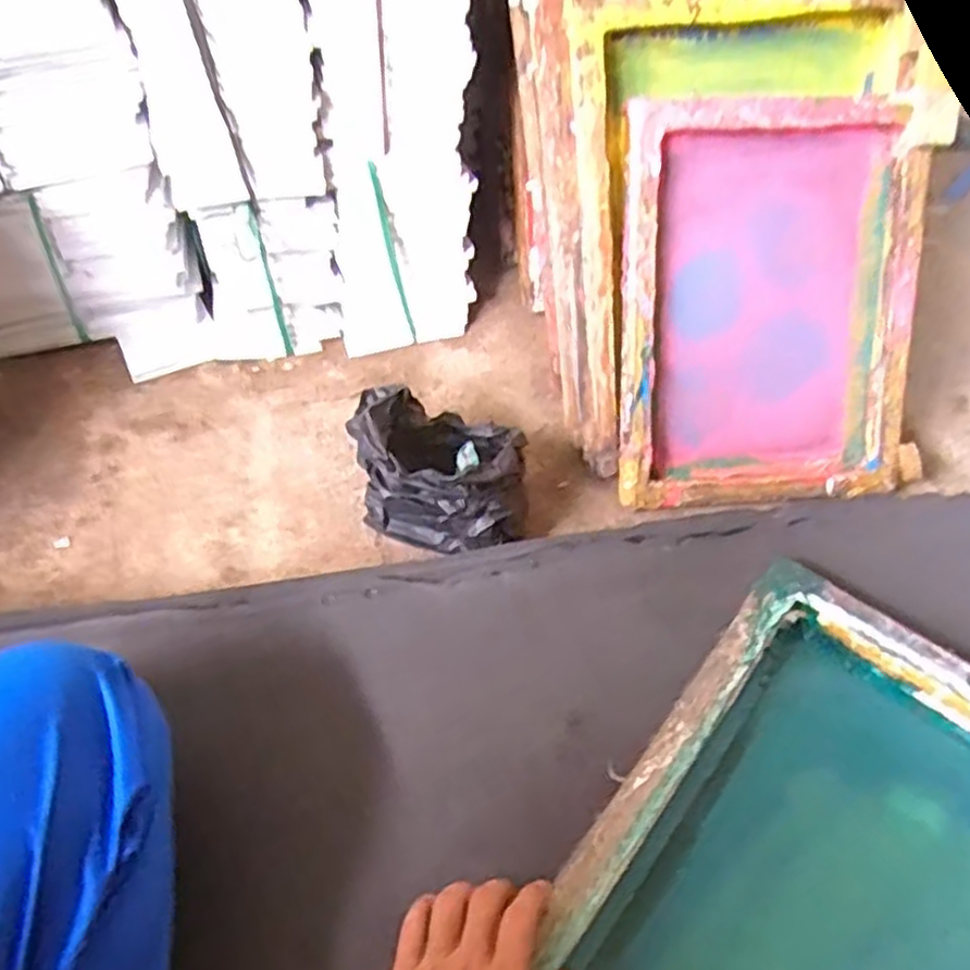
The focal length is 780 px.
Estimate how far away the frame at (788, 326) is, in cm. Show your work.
Opposite edges: (772, 98), (772, 499)
True size ≈ 40.7 cm
Apparent size = 499 − 98 = 401 px
Depth = focal length × true size / apparent size = 780 × 40.7 / 401 = 79.2 cm
